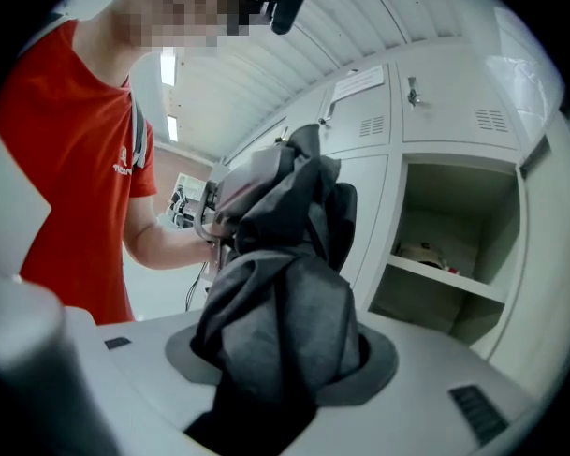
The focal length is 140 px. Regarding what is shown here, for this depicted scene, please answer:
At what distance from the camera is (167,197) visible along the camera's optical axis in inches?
137.24

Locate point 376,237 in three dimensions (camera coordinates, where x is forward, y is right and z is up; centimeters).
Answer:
(24.3, 17.5, -1.7)

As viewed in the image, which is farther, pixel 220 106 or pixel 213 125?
pixel 213 125

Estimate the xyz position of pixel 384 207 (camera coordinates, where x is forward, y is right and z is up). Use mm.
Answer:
(243, 194, 41)

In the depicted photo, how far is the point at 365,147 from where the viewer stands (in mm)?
300

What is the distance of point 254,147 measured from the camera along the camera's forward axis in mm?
2609

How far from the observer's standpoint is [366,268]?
0.243 m

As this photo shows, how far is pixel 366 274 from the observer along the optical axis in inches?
9.45

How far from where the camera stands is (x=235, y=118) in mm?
2204

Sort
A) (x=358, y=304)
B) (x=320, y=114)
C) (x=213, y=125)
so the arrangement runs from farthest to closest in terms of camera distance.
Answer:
(x=213, y=125) → (x=320, y=114) → (x=358, y=304)

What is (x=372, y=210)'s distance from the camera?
260 mm

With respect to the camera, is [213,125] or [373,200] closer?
[373,200]

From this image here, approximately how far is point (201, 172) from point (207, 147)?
84.8 cm

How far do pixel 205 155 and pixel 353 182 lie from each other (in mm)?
4854

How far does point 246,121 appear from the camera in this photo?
225.0 cm

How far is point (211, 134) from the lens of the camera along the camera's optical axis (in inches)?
109.46

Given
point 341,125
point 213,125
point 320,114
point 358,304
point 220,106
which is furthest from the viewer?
point 213,125

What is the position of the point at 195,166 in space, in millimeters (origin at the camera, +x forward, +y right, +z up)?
(3757, -2777, 1941)

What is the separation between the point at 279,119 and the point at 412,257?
227.2 cm

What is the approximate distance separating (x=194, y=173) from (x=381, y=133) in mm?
4877

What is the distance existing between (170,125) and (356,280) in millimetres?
3680

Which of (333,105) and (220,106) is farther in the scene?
(220,106)

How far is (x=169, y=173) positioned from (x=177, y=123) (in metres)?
1.987
